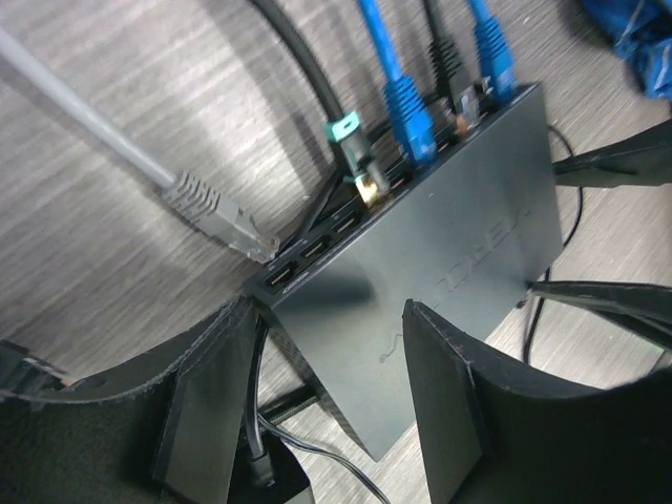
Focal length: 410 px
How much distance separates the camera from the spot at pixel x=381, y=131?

18 centimetres

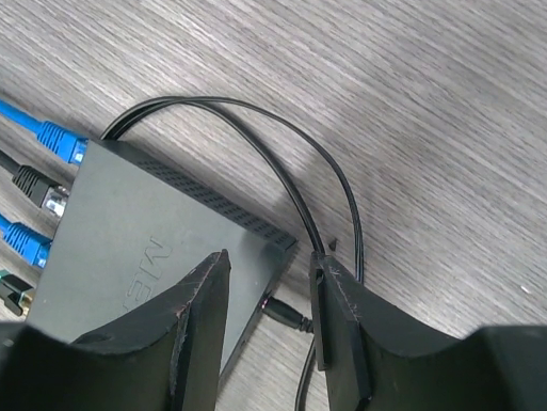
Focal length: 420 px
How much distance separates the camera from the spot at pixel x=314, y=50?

18 centimetres

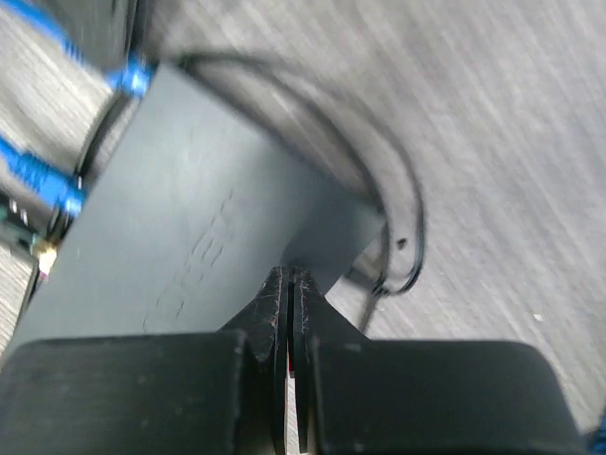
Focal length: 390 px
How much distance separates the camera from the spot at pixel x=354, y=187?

17 centimetres

